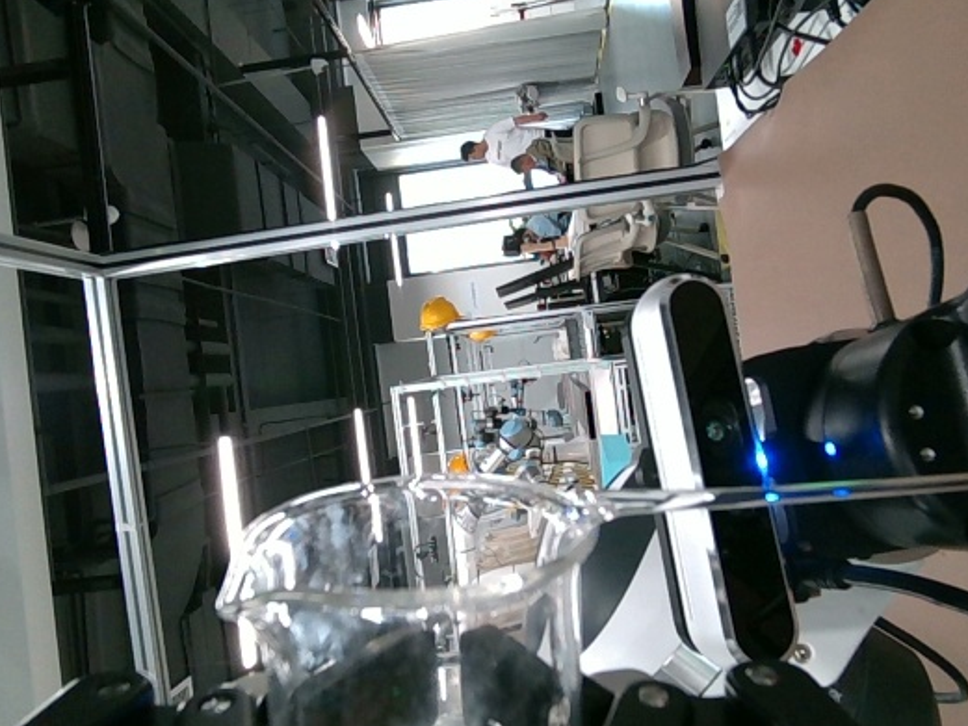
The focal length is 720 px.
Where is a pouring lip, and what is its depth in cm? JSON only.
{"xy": [569, 518], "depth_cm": 12.7}
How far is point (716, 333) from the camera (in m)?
0.180
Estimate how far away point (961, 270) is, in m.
0.607
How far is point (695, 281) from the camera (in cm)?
18.4
